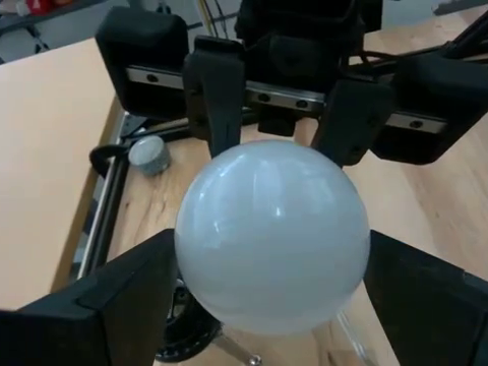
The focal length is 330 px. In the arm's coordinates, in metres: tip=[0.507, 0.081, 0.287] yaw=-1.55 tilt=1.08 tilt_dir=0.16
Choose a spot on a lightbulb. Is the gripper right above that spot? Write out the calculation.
Lightbulb: pixel (266, 203)
Going straight down, the gripper lands at: (270, 243)
Gap right in the image ≈ 0.005 m
Gap up in the image ≈ -0.003 m
Image right, in the arm's axes = (cos(yaw), sin(yaw)) = (cos(-1.55), sin(-1.55)) = (0.021, -1.000)
Image up, in the arm's axes = (-sin(yaw), cos(yaw)) = (1.000, 0.021)
Move = gap right × image right + gap up × image up = 0.005 × (0.021, -1.000) + (-0.003) × (1.000, 0.021) = (-0.003, -0.005) m
Target = tip + move = (0.507, 0.081) + (-0.003, -0.005) = (0.504, 0.076) m
Length of the move = √((-0.003)² + (-0.005)²) = 0.006 m
Lined up (within 0.02 m)? 0.006 < 0.02, so yes
